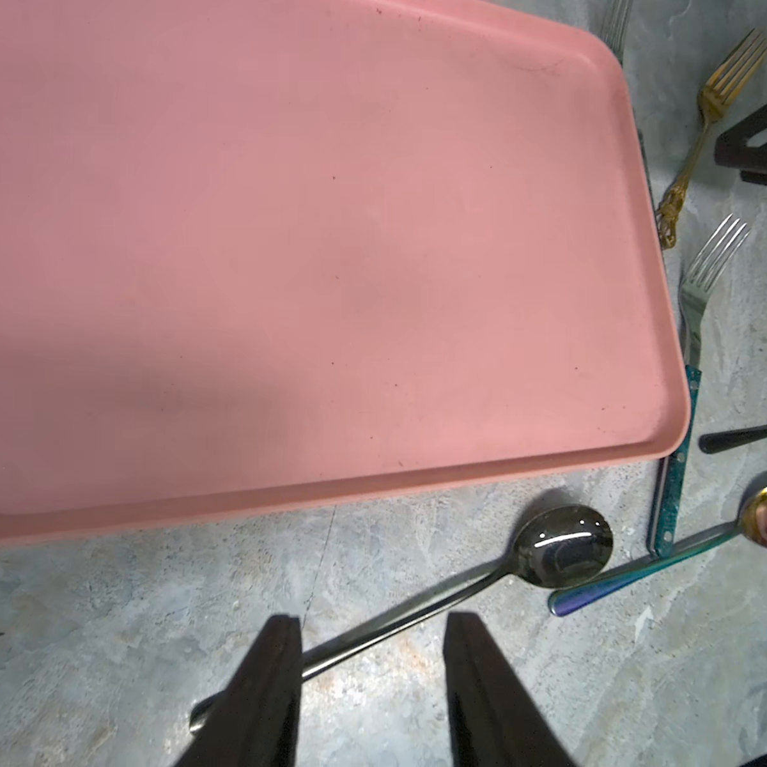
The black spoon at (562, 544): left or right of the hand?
Going by the photo, right.
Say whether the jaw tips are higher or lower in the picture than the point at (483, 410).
In the picture, the jaw tips appear lower than the point at (483, 410).
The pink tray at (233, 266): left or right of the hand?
Going by the photo, left.
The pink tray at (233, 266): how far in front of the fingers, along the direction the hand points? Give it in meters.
The pink tray at (233, 266): 0.141 m.
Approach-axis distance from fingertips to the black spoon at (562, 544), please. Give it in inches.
Approx. 3.8 in.
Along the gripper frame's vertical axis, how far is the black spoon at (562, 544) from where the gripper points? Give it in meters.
The gripper should go 0.074 m down.
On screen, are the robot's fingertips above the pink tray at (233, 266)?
No.
